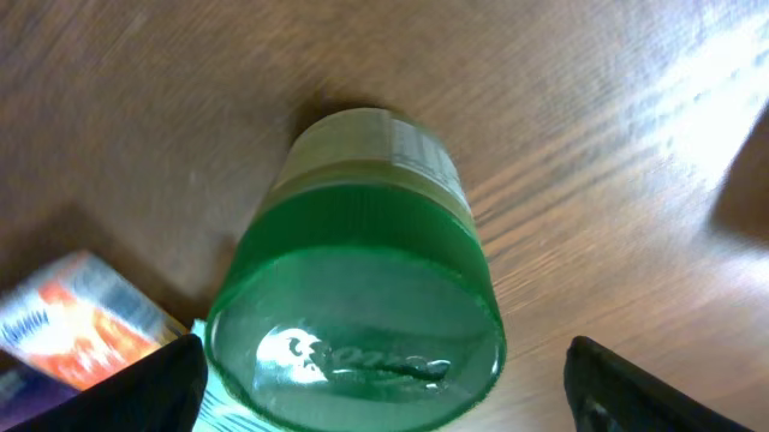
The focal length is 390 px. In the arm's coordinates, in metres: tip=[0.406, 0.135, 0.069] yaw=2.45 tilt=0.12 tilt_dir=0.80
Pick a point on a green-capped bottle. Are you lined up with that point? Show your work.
Green-capped bottle: pixel (356, 334)
Spot straight below the gripper: (380, 358)
Error right in the image: about -0.005 m
Error up in the image: about 0.015 m
Image right, in the arm's axes = (cos(yaw), sin(yaw)) = (cos(2.45), sin(2.45)) = (-0.770, 0.638)
Image up, in the arm's axes = (-sin(yaw), cos(yaw)) = (-0.638, -0.770)
Move = error right * image right + error up * image up = -0.005 * (-0.770, 0.638) + 0.015 * (-0.638, -0.770) = (-0.006, -0.015) m
New position = tip + move = (0.406, 0.135) + (-0.006, -0.015) = (0.400, 0.120) m
Distance to move = sqrt((-0.006)^2 + (-0.015)^2) = 0.016 m
Lined up (within 0.02 m)? 0.016 < 0.02, so yes
